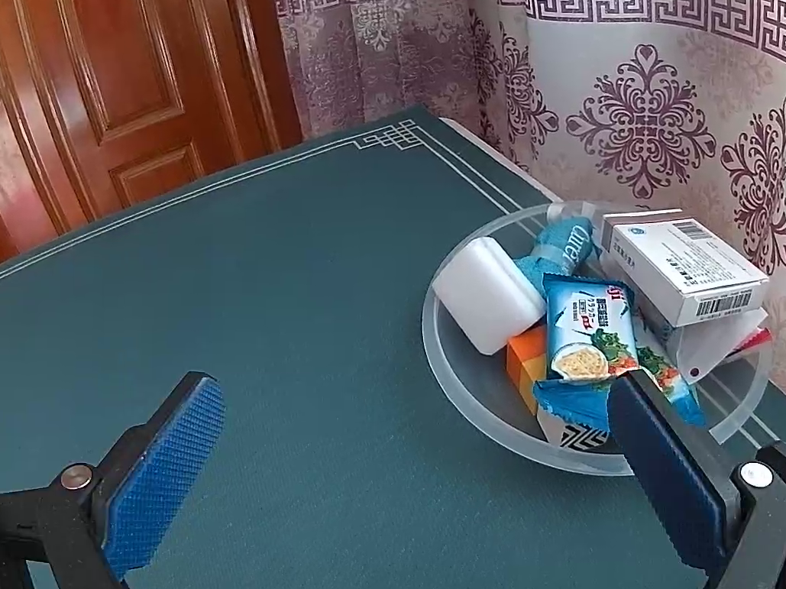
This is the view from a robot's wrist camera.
Input: Suppose the planner mirrors the frame horizontally. Which side, right or left, holds the white barcode box at pixel x=684, y=267?
Output: left
Input: Suppose the image is cut down the middle and the two halves trade places. Would the part of the white barcode box at pixel x=684, y=267 then sit in the right-hand half?
Output: no
